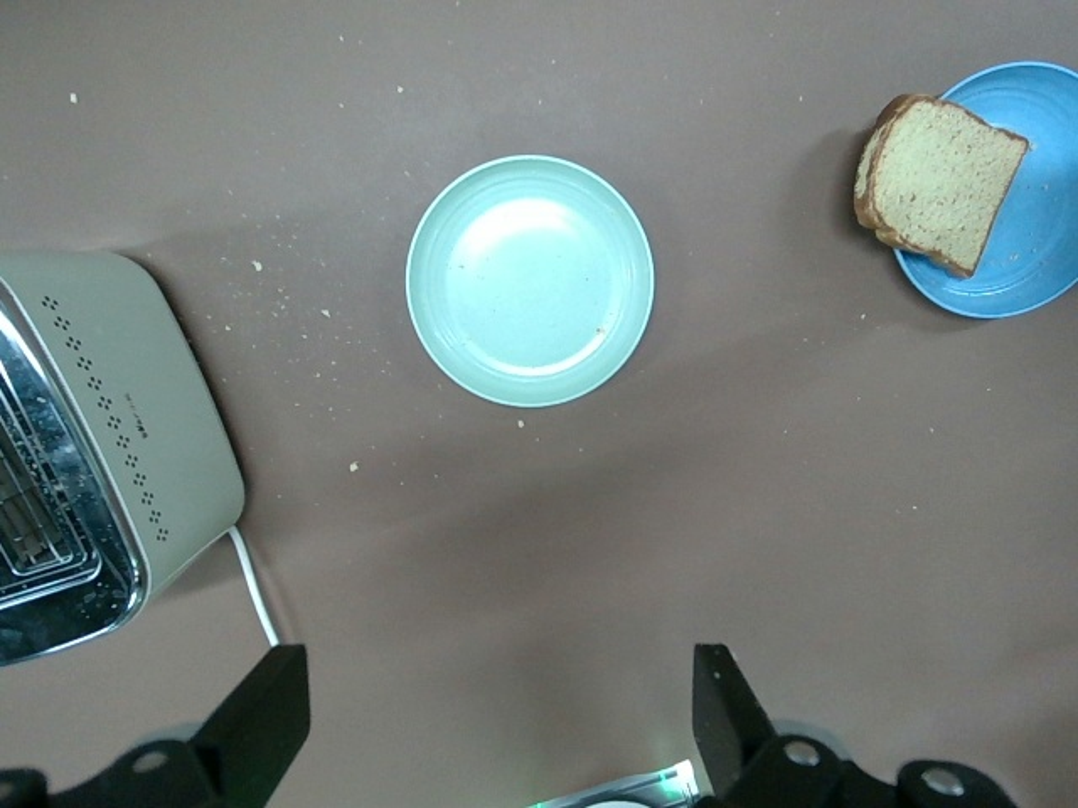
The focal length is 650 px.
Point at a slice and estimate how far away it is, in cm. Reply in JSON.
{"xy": [937, 169], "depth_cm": 49.5}
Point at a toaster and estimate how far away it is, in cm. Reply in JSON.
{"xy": [122, 483], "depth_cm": 39.8}
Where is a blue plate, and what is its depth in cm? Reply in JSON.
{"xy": [1028, 268], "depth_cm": 55.0}
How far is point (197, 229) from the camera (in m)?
0.52
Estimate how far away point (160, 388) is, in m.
0.47
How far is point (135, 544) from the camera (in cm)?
39.9
